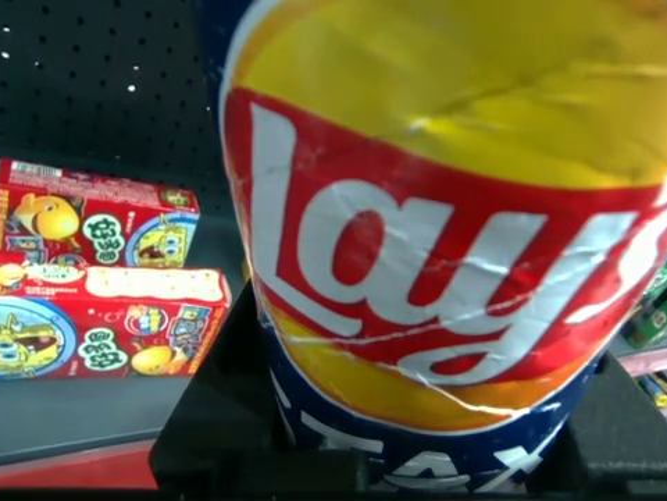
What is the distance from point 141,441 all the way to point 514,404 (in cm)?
33.4

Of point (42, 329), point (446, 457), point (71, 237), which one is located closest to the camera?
point (446, 457)

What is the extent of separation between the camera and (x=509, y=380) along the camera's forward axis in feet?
0.196

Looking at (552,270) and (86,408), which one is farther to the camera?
(86,408)

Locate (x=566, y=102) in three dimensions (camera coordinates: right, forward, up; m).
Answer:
(0.021, 0.041, 0.013)

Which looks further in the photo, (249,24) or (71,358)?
(71,358)

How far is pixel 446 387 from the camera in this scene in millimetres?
61

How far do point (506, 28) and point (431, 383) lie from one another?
0.043 m

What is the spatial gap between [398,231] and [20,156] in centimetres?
50.4

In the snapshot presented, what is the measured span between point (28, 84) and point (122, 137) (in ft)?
0.277

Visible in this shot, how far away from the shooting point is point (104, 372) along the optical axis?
348mm

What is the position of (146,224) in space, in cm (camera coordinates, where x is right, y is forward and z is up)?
(-15.8, 39.9, 2.2)

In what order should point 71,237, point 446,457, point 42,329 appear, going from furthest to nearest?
1. point 71,237
2. point 42,329
3. point 446,457

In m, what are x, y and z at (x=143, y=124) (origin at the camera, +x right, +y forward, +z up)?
(-0.188, 0.469, 0.125)

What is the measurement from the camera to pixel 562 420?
0.071 meters

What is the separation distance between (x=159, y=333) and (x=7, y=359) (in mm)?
90

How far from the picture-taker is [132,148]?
48.1 centimetres

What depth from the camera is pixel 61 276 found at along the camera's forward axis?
11.82 inches

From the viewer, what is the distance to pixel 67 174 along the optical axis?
37.8cm

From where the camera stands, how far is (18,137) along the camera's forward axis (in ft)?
1.431

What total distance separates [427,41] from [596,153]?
1.9 cm

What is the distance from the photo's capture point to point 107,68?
0.425 metres

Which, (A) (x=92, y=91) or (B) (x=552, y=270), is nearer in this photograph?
(B) (x=552, y=270)
